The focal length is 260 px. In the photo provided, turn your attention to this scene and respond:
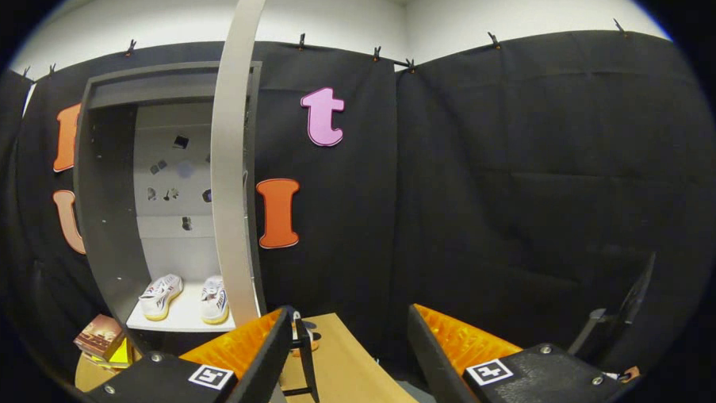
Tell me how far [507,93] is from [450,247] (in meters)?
0.690

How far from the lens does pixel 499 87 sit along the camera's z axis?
2.386 feet

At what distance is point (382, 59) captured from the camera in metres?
1.052

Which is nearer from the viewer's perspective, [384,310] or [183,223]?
[183,223]

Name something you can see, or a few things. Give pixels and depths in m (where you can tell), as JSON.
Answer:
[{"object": "white bottom shelf", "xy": [170, 322], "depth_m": 0.407}, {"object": "bare wooden counter", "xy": [351, 392], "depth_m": 0.539}, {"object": "shoe cabinet", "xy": [109, 227]}, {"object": "dark stand", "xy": [617, 312]}]

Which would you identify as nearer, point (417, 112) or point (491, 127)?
point (491, 127)

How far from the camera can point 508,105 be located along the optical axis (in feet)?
2.334

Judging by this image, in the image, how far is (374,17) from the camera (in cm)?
114.8

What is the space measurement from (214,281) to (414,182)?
870 mm

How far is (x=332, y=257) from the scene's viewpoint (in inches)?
41.79

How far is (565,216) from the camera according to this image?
1.895 ft

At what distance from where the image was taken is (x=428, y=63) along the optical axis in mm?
982

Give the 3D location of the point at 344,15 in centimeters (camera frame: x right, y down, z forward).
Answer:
(-6.2, -116.0, 105.9)

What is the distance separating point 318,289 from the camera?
1.051 m

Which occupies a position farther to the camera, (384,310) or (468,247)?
(384,310)

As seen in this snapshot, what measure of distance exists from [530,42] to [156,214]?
1.349m

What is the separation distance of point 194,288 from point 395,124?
105.4cm

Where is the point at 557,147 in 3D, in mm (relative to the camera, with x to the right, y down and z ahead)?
(592, -183, 586)
